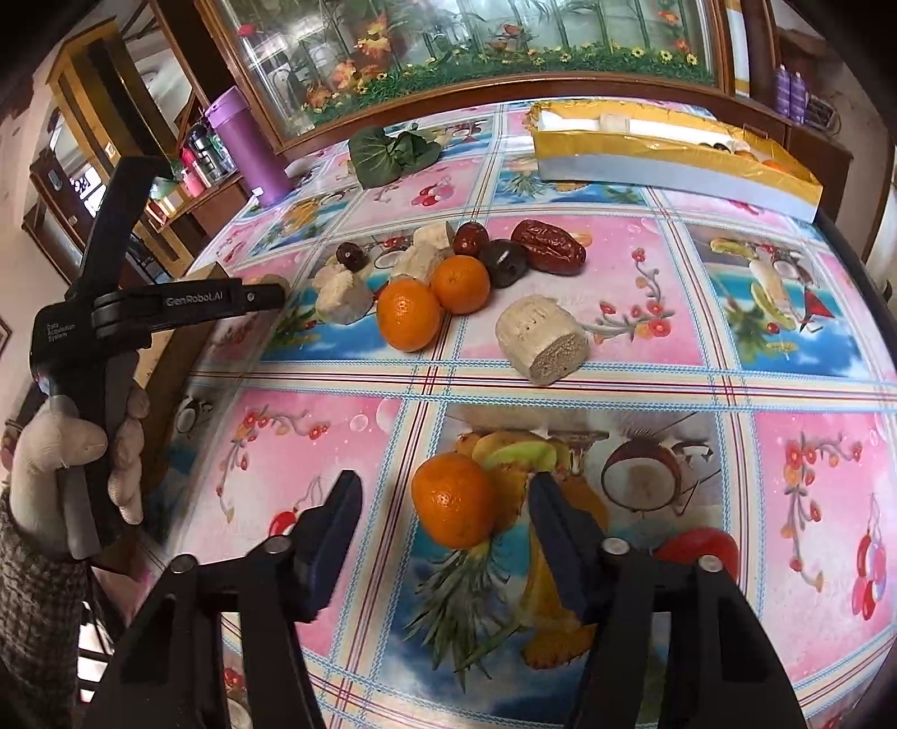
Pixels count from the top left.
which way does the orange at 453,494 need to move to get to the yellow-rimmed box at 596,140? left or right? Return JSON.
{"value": "right"}
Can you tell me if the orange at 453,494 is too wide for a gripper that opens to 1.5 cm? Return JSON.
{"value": true}
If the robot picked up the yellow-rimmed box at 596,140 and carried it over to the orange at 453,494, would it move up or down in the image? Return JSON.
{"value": "down"}
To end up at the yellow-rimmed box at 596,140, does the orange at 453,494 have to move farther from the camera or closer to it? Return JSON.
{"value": "farther"}
